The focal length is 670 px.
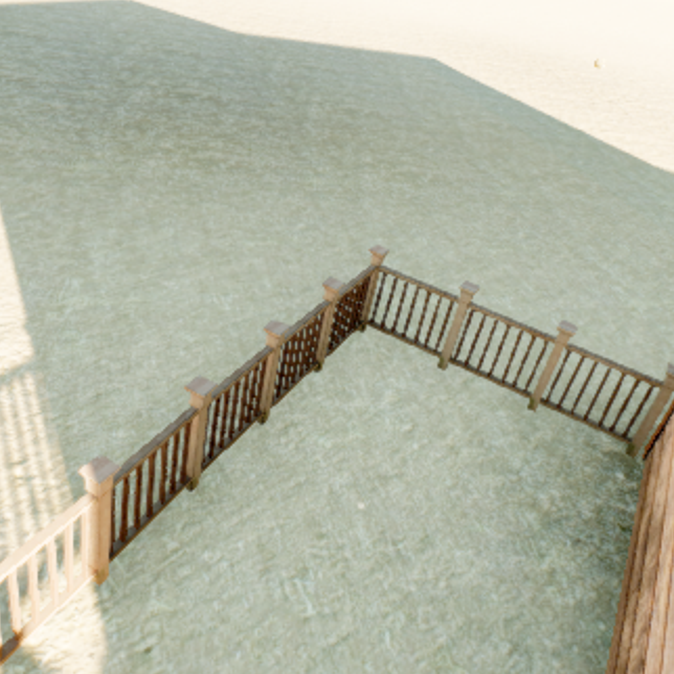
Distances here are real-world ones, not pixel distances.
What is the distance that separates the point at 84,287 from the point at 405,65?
15845 millimetres

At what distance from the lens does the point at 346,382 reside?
268 inches

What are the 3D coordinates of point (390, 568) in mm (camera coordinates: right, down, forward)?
(385, 1696, 5084)

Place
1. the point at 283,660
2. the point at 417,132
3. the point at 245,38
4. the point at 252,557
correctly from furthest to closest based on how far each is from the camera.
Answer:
the point at 245,38 → the point at 417,132 → the point at 252,557 → the point at 283,660

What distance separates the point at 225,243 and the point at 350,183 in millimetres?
3415

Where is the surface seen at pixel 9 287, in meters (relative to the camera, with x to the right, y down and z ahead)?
(-3.50, -0.54, 6.99)

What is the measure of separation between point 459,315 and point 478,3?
3825 centimetres

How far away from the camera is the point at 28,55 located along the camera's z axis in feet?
45.9

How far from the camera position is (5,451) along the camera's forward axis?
5.23m

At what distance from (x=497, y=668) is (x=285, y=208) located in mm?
7010

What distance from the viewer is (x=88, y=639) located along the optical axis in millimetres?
4196

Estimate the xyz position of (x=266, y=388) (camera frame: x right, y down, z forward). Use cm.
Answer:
(-62, 43, 583)

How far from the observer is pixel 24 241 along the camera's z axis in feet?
25.6

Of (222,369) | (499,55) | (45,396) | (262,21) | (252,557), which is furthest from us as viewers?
(499,55)

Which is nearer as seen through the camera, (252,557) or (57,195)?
(252,557)

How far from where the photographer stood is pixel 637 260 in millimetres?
10843

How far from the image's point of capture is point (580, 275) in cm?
998

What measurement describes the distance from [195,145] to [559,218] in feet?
21.3

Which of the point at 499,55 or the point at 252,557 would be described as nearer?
the point at 252,557

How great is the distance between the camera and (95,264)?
7.68m

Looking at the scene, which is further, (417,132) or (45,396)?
(417,132)

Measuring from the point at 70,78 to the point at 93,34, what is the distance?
4189 millimetres

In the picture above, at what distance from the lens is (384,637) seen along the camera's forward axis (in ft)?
15.2
